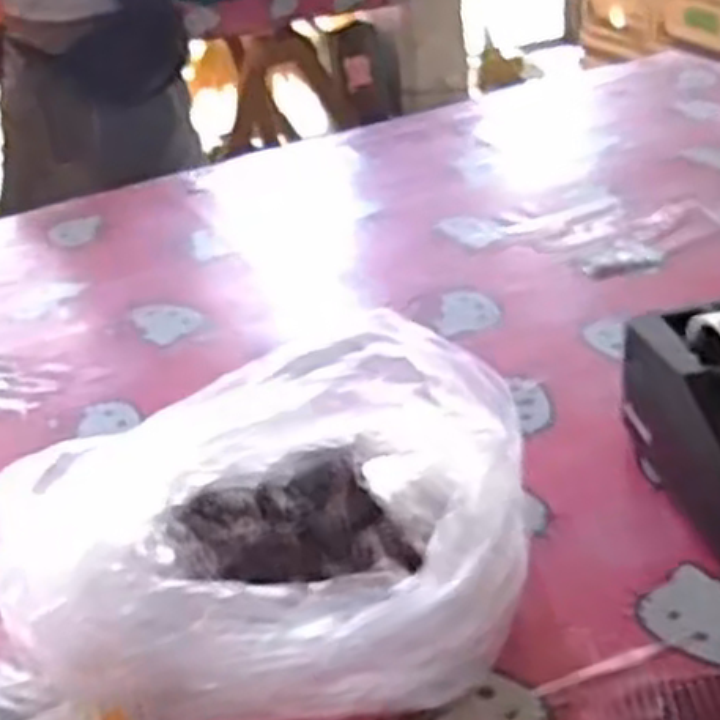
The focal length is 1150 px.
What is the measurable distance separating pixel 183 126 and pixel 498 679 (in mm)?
1538

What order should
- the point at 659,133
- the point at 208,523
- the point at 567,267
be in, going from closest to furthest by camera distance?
the point at 208,523, the point at 567,267, the point at 659,133

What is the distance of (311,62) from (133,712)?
1857mm

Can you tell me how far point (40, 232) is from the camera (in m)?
1.211

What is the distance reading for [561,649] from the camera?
25.31 inches

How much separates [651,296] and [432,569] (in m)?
0.435

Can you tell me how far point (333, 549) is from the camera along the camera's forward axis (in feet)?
2.363

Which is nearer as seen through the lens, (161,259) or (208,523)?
(208,523)

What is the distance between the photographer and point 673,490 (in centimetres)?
73.2

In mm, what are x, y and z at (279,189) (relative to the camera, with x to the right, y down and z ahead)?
(-88, -186, 1245)

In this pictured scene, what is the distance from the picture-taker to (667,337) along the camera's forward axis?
74.0 centimetres

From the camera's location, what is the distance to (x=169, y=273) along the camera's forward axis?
3.630 feet

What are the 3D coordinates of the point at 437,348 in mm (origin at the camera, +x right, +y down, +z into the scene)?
(48, -7, 715)

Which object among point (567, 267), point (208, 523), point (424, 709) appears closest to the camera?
point (424, 709)

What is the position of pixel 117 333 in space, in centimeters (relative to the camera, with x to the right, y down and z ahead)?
(-21.2, -2.4, 100.1)

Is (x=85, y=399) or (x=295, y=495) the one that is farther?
(x=85, y=399)

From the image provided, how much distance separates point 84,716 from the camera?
0.577 m

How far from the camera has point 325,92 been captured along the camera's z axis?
2.457 meters

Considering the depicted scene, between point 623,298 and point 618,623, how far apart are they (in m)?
0.387

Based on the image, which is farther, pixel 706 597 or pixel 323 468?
pixel 323 468

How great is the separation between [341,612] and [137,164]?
1486 mm

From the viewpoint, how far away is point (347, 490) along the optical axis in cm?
77.4

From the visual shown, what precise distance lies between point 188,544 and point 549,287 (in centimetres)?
43.5
